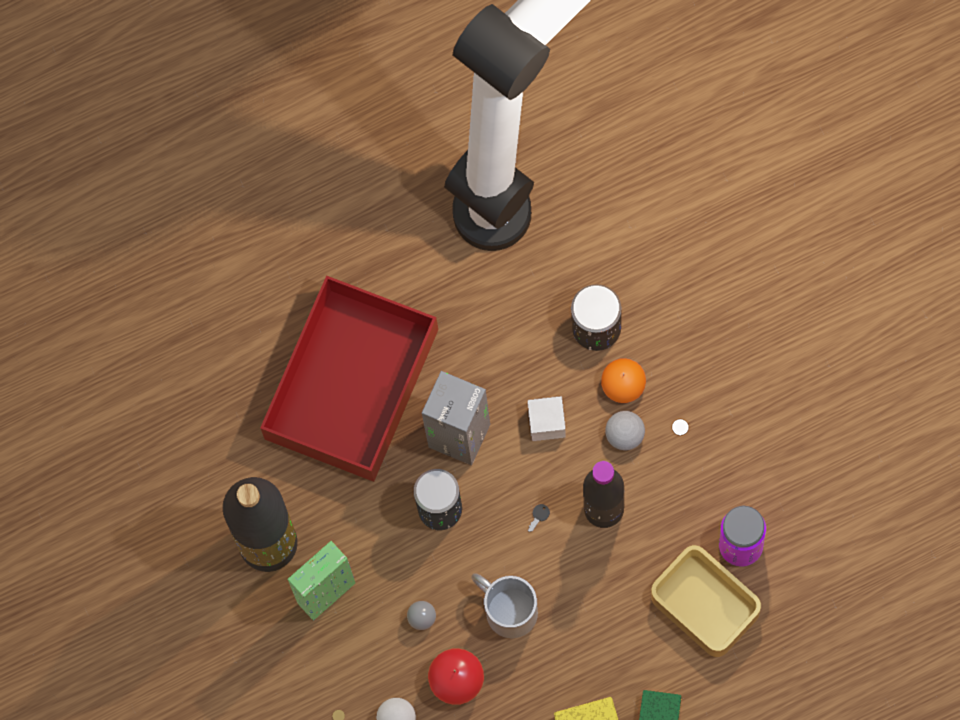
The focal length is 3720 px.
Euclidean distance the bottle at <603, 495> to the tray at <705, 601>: 0.25 metres
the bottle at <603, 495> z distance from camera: 5.35 metres
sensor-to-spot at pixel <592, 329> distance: 5.48 metres
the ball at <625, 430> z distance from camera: 5.49 metres
